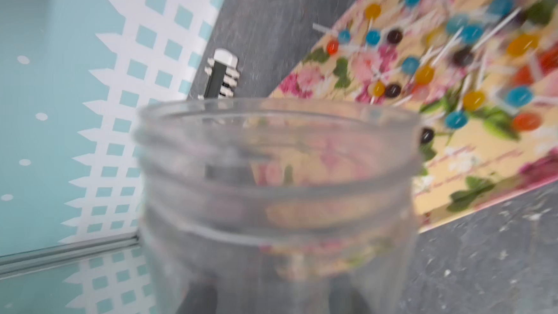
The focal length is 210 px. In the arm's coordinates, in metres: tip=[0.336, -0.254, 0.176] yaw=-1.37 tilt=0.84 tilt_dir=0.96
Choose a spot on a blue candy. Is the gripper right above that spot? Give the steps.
Blue candy: at (519, 97)
Going straight down, the gripper lands at: (365, 231)
Offset right in the picture ≈ 0.114 m
Offset up in the picture ≈ 0.103 m
Picture right, in the arm's axes = (cos(yaw), sin(yaw)) = (cos(-1.37), sin(-1.37)) = (0.199, -0.980)
Picture up, in the arm's axes = (-sin(yaw), cos(yaw)) = (0.980, 0.199)
Move = offset right * picture right + offset up * picture up = 0.114 * (0.199, -0.980) + 0.103 * (0.980, 0.199) = (0.124, -0.091) m
New position = tip + move = (0.336, -0.254) + (0.124, -0.091) = (0.460, -0.345) m
Distance to move = sqrt(0.124^2 + (-0.091)^2) = 0.154 m
Lined up (within 0.02 m)? 0.154 >= 0.02, so no
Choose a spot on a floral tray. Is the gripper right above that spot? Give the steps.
Floral tray: at (489, 160)
Going straight down, the gripper lands at: (365, 231)
Offset right in the picture ≈ 0.096 m
Offset up in the picture ≈ 0.061 m
Picture right, in the arm's axes = (cos(yaw), sin(yaw)) = (cos(-1.37), sin(-1.37)) = (0.199, -0.980)
Picture up, in the arm's axes = (-sin(yaw), cos(yaw)) = (0.980, 0.199)
Move = offset right * picture right + offset up * picture up = 0.096 * (0.199, -0.980) + 0.061 * (0.980, 0.199) = (0.079, -0.082) m
New position = tip + move = (0.336, -0.254) + (0.079, -0.082) = (0.415, -0.336) m
Distance to move = sqrt(0.079^2 + (-0.082)^2) = 0.114 m
Lined up (within 0.02 m)? 0.114 >= 0.02, so no
